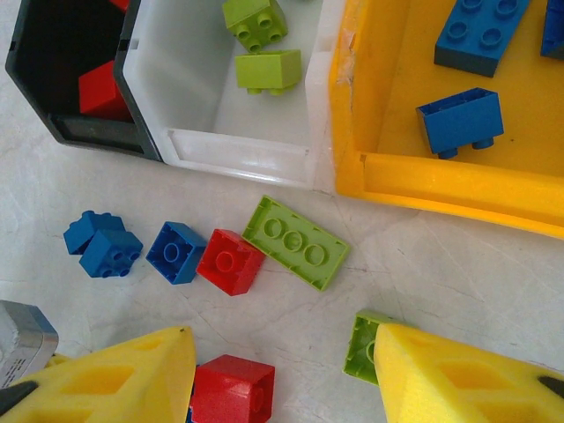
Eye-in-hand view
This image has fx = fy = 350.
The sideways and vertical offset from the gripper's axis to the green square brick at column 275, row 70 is 0.004 m left and 0.058 m up.
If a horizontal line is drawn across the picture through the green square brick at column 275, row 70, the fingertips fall below it.
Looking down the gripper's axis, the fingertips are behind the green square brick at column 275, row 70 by 0.151 m.
